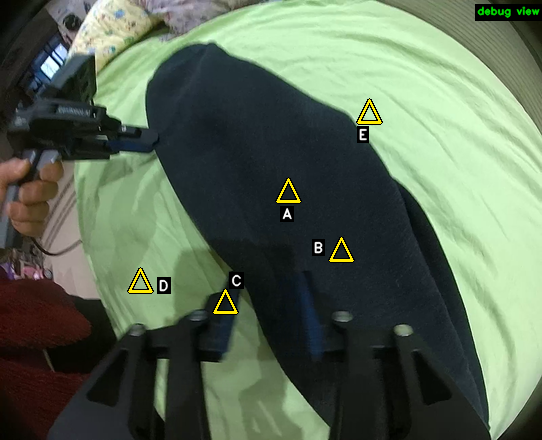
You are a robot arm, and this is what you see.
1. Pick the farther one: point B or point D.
point D
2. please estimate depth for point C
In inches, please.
3.6
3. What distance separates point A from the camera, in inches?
6.4
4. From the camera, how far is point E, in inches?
6.7
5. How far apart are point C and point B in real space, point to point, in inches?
3.8
